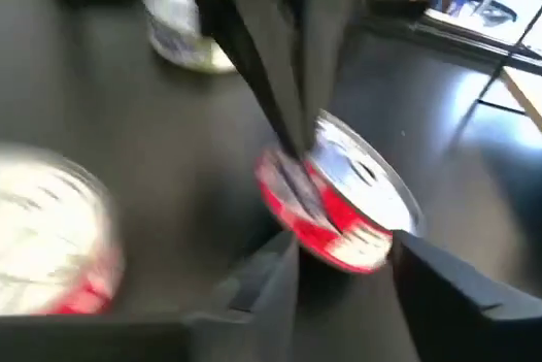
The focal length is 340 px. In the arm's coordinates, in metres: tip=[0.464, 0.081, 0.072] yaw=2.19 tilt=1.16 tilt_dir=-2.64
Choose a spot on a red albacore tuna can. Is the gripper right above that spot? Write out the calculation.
Red albacore tuna can: pixel (49, 251)
Going straight down, the gripper lands at: (294, 333)
Gap right in the picture ≈ -0.103 m
Gap up in the picture ≈ 0.006 m
Picture right, in the arm's axes = (cos(yaw), sin(yaw)) = (cos(2.19), sin(2.19)) = (-0.580, 0.814)
Picture up, in the arm's axes = (-sin(yaw), cos(yaw)) = (-0.814, -0.580)
Move = gap right × picture right + gap up × picture up = -0.103 × (-0.580, 0.814) + 0.006 × (-0.814, -0.580) = (0.055, -0.087) m
New position = tip + move = (0.464, 0.081) + (0.055, -0.087) = (0.519, -0.006) m
Distance to move = √(0.055² + (-0.087)²) = 0.103 m
Lined up (within 0.02 m)? 0.103 ≥ 0.02, so no
